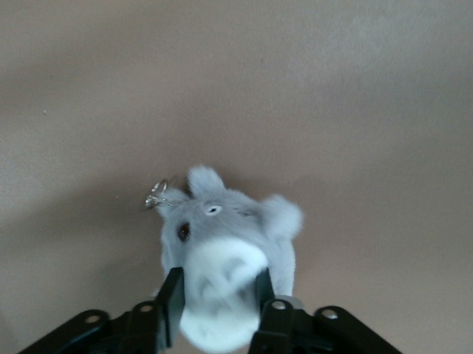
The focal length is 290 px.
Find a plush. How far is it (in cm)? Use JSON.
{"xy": [224, 236], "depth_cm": 14.8}
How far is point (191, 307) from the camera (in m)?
0.146
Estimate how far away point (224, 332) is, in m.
0.146
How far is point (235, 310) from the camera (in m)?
0.143
